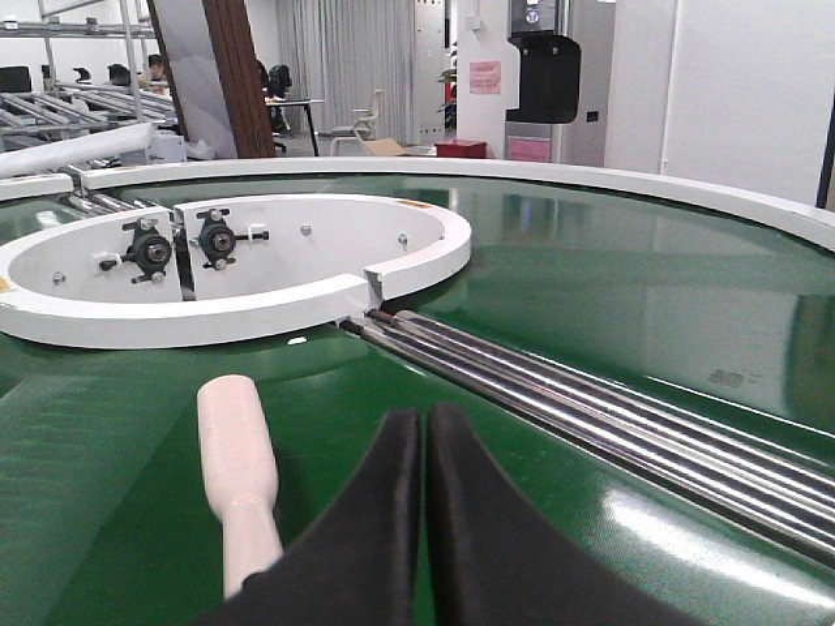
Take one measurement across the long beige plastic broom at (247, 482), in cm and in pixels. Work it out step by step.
True size ~ 3.9 cm
Opposite edges: (204, 490), (278, 477)
Size in the image = sqrt((278 - 204)**2 + (490 - 477)**2) = 75 px
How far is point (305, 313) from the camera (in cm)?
65.1
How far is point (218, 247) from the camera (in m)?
1.12
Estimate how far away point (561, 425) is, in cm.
48.5
